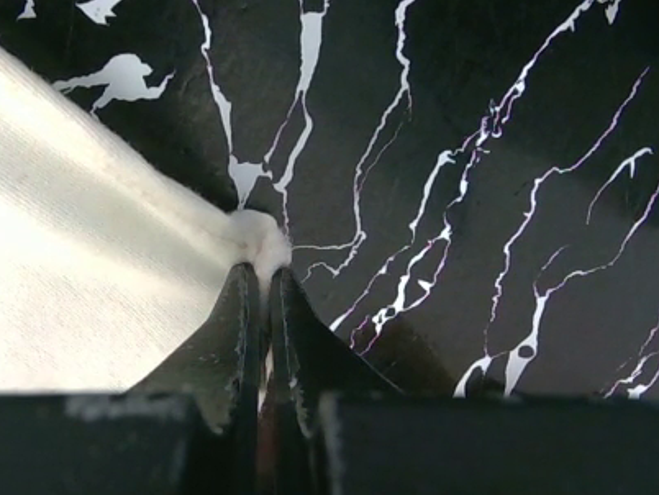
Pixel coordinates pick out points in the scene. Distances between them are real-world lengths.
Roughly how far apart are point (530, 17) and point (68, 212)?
0.114 meters

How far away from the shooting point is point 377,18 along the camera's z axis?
0.135m

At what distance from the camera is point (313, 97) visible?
0.138 metres

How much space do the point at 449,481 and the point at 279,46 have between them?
11.1cm

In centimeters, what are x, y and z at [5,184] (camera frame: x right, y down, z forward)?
(-6.1, -1.2, 11.6)

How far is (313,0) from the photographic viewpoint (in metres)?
0.128

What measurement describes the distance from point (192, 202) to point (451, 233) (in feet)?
0.236

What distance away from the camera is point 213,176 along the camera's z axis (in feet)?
0.448

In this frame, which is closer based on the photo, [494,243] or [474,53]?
[474,53]

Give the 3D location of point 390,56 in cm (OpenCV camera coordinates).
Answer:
(1.4, -4.2, 14.1)

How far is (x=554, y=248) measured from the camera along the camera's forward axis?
0.193 metres

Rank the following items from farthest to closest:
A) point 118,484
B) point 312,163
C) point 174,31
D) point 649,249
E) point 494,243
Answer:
point 649,249
point 494,243
point 312,163
point 174,31
point 118,484

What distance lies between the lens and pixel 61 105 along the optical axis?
0.115 m

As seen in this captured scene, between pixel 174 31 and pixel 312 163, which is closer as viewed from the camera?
pixel 174 31

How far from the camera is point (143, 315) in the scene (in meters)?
0.145

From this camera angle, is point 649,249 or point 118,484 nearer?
point 118,484

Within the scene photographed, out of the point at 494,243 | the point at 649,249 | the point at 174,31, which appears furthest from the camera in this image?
the point at 649,249

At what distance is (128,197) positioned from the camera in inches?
5.10

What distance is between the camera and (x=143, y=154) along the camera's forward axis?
0.419 feet

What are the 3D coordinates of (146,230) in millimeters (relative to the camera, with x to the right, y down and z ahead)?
(-39, -4, 135)

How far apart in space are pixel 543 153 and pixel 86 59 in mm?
119

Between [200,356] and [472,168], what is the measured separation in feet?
0.329

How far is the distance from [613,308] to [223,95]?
0.154 meters
